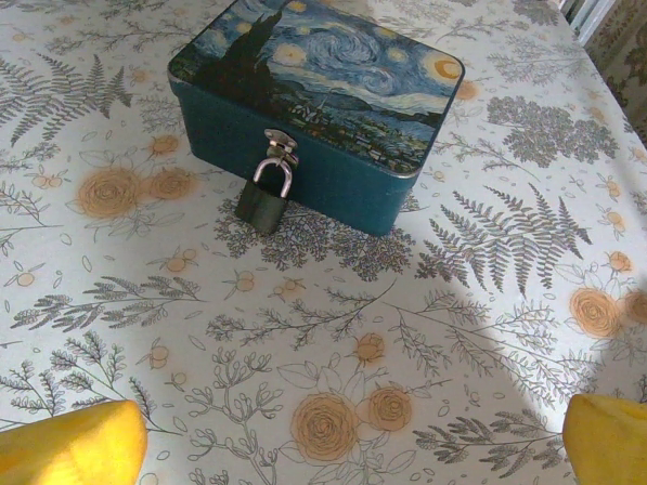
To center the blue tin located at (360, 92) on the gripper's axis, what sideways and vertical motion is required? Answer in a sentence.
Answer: The gripper should go 0.3 in to the right and 2.1 in up.
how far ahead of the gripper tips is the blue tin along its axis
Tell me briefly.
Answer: Approximately 9.0 in.
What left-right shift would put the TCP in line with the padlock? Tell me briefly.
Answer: Probably 2.4 in to the left.
